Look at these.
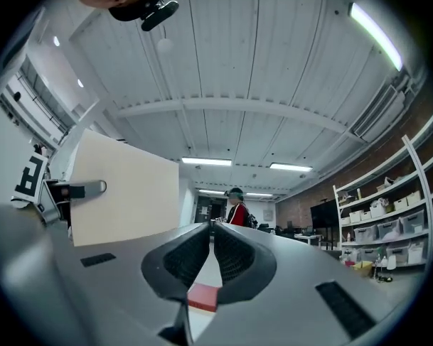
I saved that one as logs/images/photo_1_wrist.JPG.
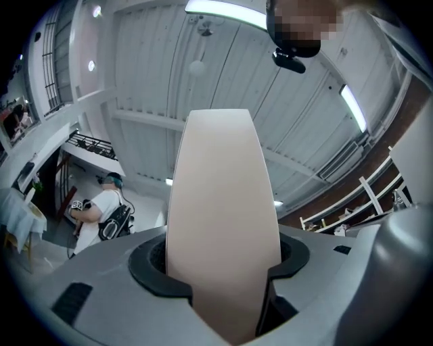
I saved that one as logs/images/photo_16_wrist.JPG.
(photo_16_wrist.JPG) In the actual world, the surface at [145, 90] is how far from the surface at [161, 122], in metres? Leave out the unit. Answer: 0.7
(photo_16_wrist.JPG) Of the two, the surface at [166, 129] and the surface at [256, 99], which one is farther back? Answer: surface at [166, 129]
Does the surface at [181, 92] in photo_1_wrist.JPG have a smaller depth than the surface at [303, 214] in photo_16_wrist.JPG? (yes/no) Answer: yes
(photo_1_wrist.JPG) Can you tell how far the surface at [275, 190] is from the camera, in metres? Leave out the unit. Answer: 4.8
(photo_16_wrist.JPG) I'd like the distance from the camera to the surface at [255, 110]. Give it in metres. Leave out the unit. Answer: 1.4
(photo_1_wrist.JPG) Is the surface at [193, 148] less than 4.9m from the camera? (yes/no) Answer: yes
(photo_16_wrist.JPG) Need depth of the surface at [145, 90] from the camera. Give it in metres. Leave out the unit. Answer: 1.2
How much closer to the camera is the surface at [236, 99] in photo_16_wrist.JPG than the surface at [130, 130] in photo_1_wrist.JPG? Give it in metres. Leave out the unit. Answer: 0.8
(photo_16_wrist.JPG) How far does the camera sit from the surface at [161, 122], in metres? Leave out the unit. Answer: 1.4
